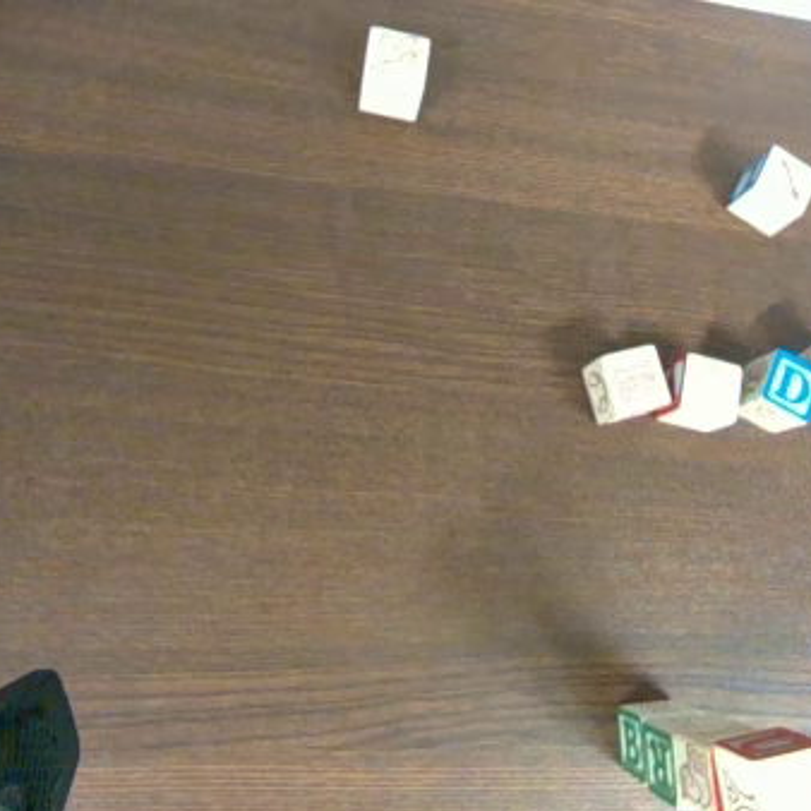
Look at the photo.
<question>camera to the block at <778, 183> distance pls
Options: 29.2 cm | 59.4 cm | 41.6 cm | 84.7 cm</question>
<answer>41.6 cm</answer>
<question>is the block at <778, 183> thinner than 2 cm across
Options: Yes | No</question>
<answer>No</answer>
